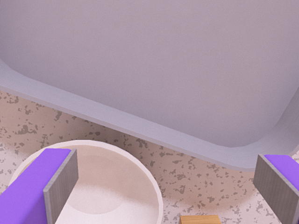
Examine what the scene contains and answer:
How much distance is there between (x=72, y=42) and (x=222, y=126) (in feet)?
0.412

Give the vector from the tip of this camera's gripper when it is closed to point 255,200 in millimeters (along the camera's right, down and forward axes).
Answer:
(86, 53, 92)

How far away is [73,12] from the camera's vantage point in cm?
15.0

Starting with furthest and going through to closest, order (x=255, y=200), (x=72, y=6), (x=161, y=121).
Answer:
(x=255, y=200) > (x=161, y=121) > (x=72, y=6)

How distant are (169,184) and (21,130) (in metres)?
0.127

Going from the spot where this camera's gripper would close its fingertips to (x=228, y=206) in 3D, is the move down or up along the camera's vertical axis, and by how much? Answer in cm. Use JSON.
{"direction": "down", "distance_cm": 5.8}

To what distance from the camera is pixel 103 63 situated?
6.33 inches

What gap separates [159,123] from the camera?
0.577 feet

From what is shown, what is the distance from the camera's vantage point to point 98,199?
0.640 ft

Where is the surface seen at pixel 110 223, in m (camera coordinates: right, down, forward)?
(-0.033, 0.096, 0.197)

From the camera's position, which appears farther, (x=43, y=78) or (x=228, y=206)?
(x=228, y=206)

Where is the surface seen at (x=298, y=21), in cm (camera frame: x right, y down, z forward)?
(10.1, -6.1, 15.6)

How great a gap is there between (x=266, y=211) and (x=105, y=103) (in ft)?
0.569

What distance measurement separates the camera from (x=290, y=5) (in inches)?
6.00

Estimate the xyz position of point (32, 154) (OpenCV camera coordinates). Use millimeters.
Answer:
(-75, 28, 149)

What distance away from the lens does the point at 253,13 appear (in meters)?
0.153

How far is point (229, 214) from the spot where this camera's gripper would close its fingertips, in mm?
133

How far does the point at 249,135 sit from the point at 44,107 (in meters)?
0.160

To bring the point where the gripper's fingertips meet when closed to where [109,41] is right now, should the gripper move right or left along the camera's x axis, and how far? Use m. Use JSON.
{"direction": "left", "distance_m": 0.035}

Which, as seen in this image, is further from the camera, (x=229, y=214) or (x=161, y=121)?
(x=229, y=214)

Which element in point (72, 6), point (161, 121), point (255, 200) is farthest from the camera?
point (255, 200)

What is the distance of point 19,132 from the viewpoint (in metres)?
0.178

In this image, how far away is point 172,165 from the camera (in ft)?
0.628

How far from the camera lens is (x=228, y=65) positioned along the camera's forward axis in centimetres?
16.4

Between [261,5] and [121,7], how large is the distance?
0.303ft

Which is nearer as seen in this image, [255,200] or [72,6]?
[72,6]

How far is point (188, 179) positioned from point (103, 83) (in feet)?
0.350
